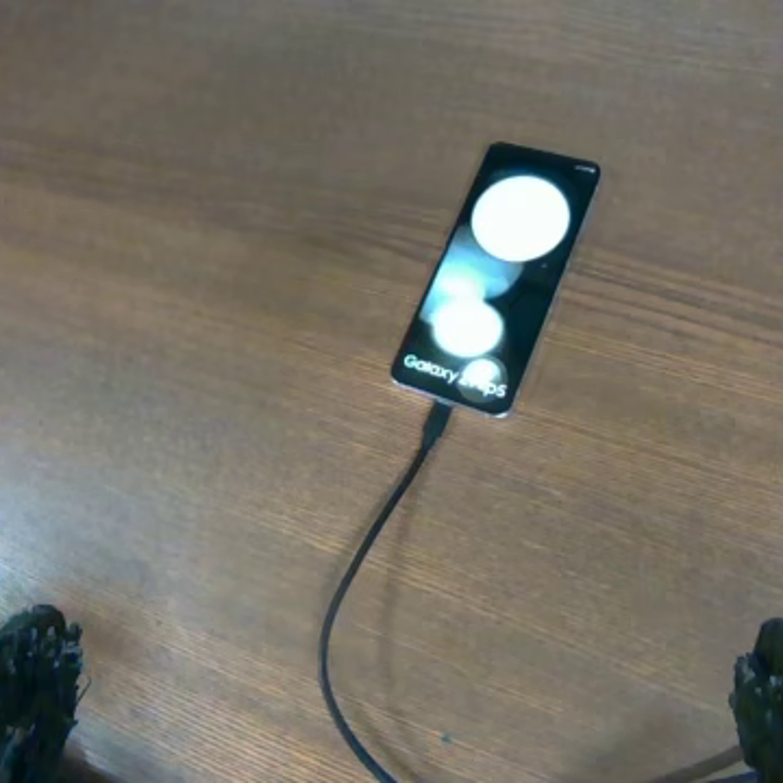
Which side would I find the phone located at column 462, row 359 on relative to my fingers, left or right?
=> right
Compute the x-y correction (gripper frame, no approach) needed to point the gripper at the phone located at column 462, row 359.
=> right 0.9 inches, down 3.1 inches
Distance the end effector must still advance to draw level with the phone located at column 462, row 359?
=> approximately 11.6 inches
